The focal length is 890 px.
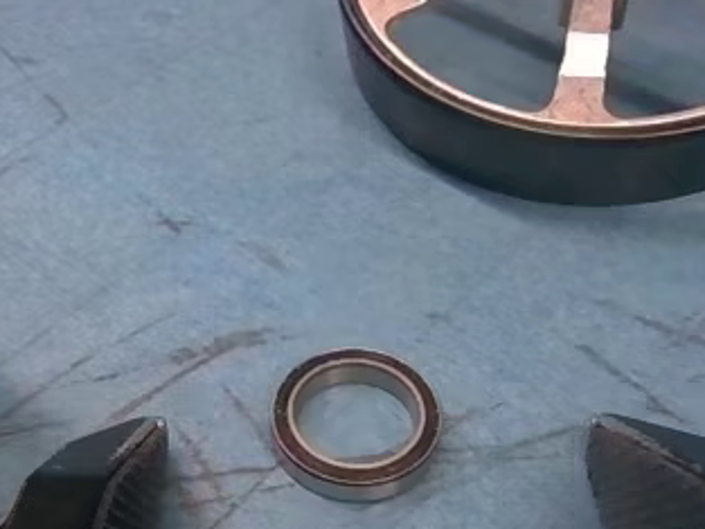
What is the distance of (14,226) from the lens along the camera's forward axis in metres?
0.131

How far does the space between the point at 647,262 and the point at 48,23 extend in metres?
0.117

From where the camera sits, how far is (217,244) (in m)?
0.130

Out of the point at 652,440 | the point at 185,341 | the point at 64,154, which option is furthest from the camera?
the point at 64,154

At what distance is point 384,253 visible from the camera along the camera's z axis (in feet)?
0.428

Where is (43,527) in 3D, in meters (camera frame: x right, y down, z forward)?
(-0.028, 0.024, 0.076)

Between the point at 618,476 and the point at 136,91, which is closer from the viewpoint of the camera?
the point at 618,476

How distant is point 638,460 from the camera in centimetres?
9.4

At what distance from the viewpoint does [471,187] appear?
141 mm

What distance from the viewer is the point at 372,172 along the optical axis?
143 millimetres

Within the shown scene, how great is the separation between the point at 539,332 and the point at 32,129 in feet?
0.292

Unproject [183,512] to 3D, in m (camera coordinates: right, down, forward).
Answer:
(-0.020, 0.029, 0.100)

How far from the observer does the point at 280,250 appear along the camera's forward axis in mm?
130

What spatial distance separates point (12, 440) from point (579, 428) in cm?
7.0

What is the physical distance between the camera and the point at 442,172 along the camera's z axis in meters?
0.143

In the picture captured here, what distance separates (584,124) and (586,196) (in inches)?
0.51

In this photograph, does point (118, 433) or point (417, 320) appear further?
point (417, 320)

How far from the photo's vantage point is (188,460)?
10.5 cm

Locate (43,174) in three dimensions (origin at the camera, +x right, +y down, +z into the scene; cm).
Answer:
(-4.9, -1.4, 14.0)

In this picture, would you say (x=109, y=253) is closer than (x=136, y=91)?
Yes

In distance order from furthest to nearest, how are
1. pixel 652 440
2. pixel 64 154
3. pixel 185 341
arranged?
1. pixel 64 154
2. pixel 185 341
3. pixel 652 440

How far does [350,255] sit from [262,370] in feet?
0.079
